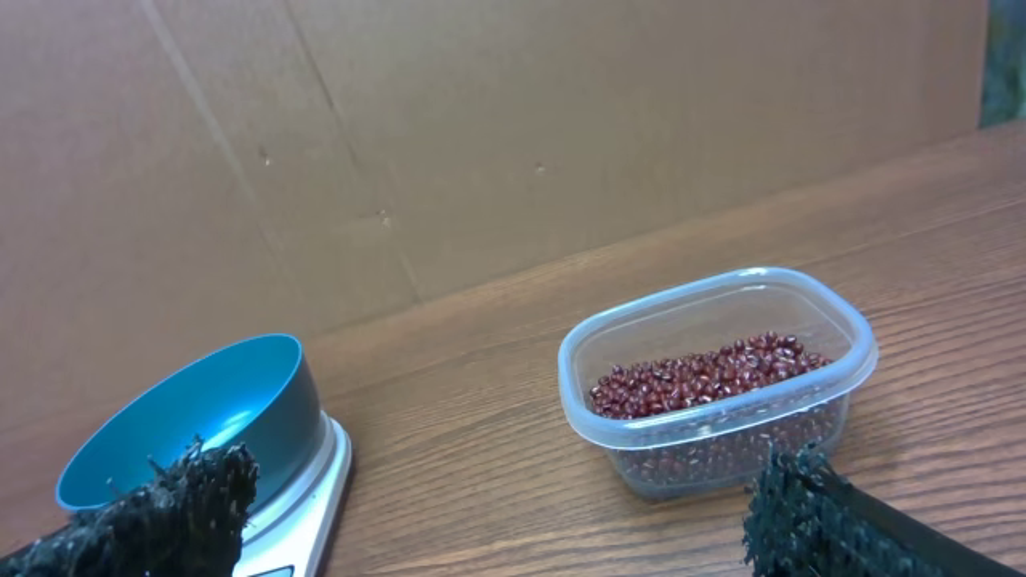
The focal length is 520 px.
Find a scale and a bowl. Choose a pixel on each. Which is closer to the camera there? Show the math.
Scale: pixel (286, 534), depth: about 33.8 cm
Bowl: pixel (685, 451), depth: about 26.0 cm
Comparison: 26.0 < 33.8
Closer to the camera: bowl
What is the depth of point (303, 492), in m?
0.357
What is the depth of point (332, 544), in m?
0.350
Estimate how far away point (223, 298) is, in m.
0.660
